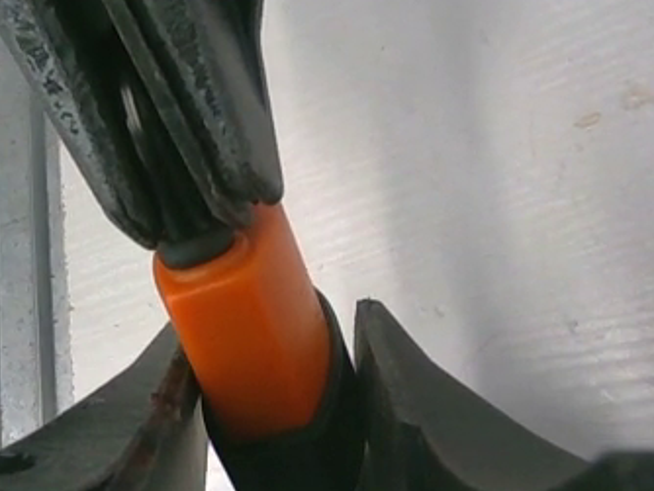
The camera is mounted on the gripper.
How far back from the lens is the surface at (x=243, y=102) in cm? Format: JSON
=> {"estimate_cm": 9.7}
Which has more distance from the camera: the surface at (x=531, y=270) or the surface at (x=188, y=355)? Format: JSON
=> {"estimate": "surface at (x=531, y=270)"}
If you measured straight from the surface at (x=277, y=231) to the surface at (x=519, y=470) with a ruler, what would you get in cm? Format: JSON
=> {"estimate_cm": 4.8}
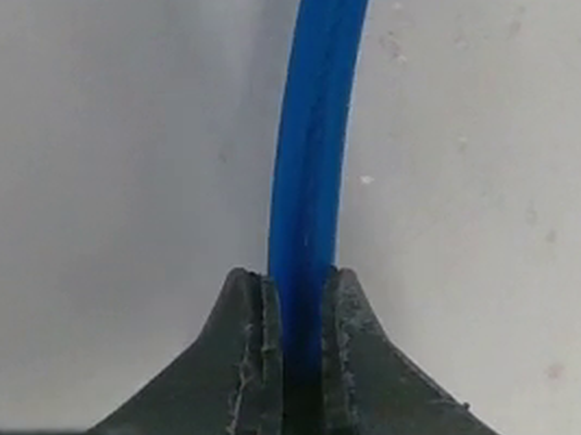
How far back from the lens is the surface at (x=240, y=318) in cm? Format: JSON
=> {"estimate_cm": 11.6}
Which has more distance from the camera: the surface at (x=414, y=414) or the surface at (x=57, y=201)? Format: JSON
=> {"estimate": "surface at (x=57, y=201)"}
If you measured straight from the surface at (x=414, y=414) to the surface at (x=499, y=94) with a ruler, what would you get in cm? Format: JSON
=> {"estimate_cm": 11.4}
